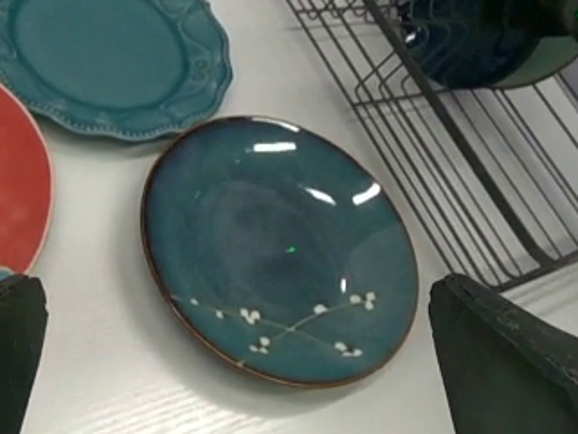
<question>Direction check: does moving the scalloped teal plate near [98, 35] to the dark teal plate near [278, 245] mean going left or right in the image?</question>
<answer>right</answer>
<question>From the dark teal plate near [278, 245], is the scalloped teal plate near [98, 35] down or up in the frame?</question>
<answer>up</answer>
